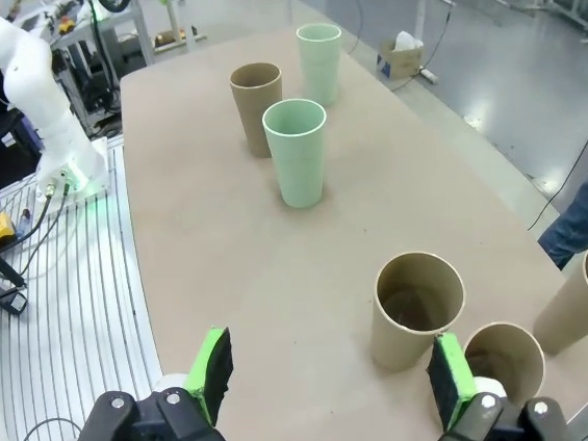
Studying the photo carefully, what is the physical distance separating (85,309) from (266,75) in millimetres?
585

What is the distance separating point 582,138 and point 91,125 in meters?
3.460

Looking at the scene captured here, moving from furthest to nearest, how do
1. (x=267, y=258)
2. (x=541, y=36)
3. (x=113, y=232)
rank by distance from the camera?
(x=541, y=36) > (x=113, y=232) > (x=267, y=258)

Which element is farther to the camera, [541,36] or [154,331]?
[541,36]

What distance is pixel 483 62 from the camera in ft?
8.554

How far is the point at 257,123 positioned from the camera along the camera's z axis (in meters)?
0.620

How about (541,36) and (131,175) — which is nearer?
(131,175)

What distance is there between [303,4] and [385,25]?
1107 mm

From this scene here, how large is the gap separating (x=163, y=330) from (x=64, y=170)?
59.3cm

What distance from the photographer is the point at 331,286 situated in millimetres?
518

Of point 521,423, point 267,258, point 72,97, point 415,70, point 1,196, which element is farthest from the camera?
point 415,70

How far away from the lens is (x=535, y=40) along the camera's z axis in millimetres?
2964

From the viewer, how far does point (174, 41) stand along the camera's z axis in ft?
10.551

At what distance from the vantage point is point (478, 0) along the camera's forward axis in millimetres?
3646

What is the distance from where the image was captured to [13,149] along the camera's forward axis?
1.753m

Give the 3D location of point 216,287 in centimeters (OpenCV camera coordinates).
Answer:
(-11.3, 9.8, 53.3)

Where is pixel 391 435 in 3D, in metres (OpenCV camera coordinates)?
(0.115, 0.257, 0.385)

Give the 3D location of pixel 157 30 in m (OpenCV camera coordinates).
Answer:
(-1.420, -1.956, 3.339)

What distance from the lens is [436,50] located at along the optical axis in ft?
9.025

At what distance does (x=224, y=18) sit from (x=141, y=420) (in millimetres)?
4095

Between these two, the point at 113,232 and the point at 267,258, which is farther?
the point at 113,232

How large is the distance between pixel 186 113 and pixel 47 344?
59.6 cm

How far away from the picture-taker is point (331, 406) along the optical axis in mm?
415
